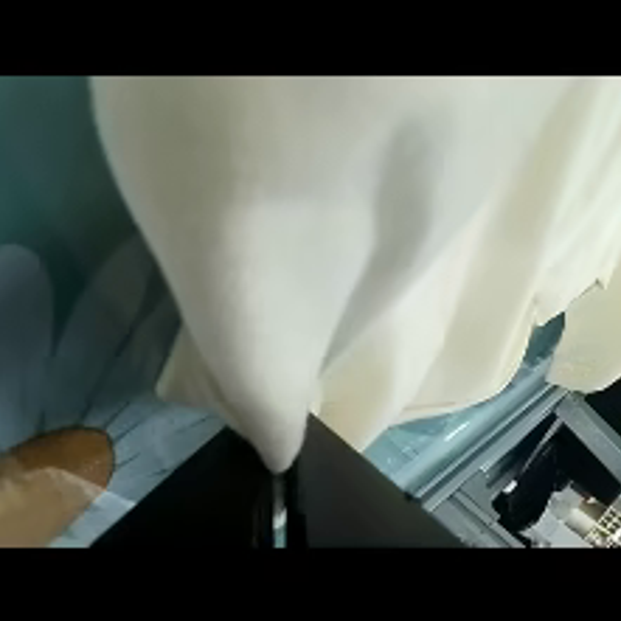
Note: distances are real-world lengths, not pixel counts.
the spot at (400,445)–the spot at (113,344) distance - 21.2 centimeters.
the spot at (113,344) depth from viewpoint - 12.4 centimeters.
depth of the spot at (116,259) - 11.2 centimeters.
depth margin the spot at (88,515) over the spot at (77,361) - 3.1 centimeters.
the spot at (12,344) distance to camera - 10.6 centimeters.
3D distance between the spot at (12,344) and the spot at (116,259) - 2.1 centimeters.
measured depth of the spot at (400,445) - 31.3 centimeters.
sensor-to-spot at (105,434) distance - 13.7 centimeters.
